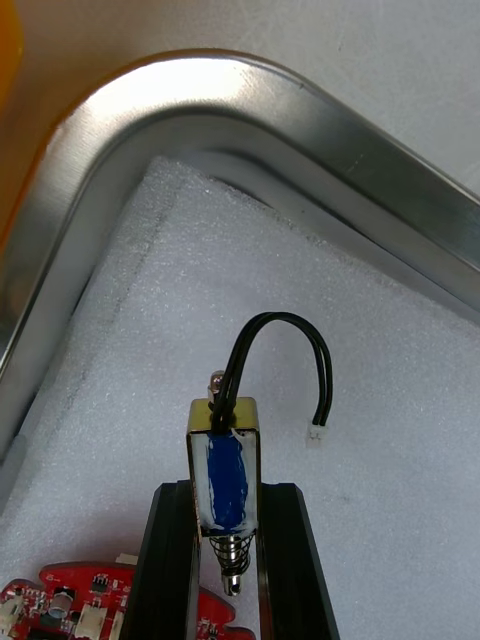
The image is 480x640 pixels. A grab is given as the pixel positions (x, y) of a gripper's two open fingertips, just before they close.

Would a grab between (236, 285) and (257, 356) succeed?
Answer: Yes

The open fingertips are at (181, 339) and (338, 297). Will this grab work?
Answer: Yes

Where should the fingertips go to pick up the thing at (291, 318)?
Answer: [[257, 387], [268, 244]]

